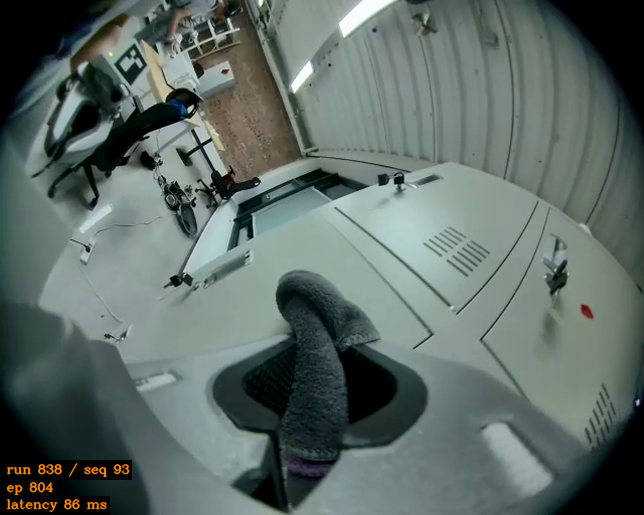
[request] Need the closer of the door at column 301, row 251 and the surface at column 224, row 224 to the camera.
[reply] the door at column 301, row 251
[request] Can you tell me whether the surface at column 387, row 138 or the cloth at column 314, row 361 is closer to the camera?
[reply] the cloth at column 314, row 361
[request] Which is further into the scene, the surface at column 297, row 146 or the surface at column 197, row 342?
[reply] the surface at column 297, row 146
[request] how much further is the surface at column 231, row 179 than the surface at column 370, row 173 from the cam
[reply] 0.79m
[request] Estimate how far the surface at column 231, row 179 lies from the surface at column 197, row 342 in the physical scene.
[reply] 3.67m
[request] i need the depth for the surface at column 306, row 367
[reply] 0.07m
